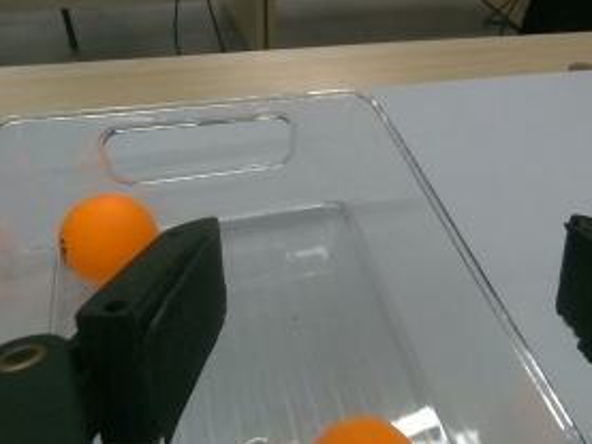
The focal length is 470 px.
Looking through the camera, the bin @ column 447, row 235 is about 163 millimeters away.
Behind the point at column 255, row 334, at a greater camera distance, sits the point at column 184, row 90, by 160 millimeters.
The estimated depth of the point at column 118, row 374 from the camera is 68 millimeters.
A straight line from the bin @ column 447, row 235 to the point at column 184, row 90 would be 281 millimeters long.
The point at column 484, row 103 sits 350 millimeters from the camera.
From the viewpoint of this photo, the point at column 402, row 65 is 424 millimeters away.
